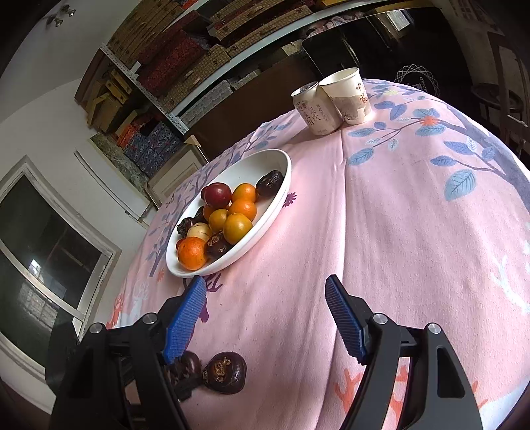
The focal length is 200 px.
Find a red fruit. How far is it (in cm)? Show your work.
Location: (218, 194)
Edges: (204, 195), (231, 195)
Span in pixels = 231 - 204 = 27 px
Actual span ≈ 3.9 cm
Depth = focal length * actual span / span in pixels = 200 * 3.9 / 27 = 28.9 cm
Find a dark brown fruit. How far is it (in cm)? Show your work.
Location: (269, 184)
Edges: (259, 195), (281, 173)
Span in pixels = sqrt((281 - 259)^2 + (195 - 173)^2) = 31 px
Actual span ≈ 4.2 cm
Depth = focal length * actual span / span in pixels = 200 * 4.2 / 31 = 27.1 cm
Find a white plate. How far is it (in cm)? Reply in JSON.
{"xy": [252, 167], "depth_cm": 37.3}
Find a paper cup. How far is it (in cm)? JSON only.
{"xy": [344, 87], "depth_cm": 23.0}
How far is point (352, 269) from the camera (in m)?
0.15
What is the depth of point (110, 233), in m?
1.14
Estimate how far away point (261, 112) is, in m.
1.03
